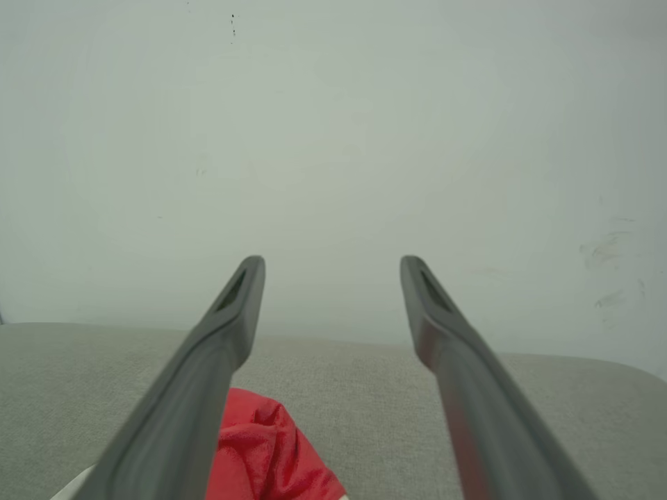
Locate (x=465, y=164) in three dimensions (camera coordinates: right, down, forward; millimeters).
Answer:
(225, -146, 574)

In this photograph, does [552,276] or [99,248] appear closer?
[552,276]

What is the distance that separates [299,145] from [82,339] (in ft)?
1.569

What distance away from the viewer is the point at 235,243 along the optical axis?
0.678 meters

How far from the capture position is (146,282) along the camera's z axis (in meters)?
0.738

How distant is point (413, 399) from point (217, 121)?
566 millimetres

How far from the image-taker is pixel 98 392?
0.378 metres

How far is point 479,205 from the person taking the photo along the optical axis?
58.8cm

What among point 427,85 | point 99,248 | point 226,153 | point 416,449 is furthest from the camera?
point 99,248

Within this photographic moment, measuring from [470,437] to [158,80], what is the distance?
0.753 metres

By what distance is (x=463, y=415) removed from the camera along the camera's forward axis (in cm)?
6.4

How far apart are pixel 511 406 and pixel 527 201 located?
60.3cm

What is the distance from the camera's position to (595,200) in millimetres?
555

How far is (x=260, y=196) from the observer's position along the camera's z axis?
645 mm

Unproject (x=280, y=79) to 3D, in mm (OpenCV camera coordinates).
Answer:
(-94, -301, 587)

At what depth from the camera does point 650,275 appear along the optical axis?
1.871ft

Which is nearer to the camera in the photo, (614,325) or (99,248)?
(614,325)

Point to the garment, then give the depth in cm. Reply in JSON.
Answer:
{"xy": [267, 444], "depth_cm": 23.3}
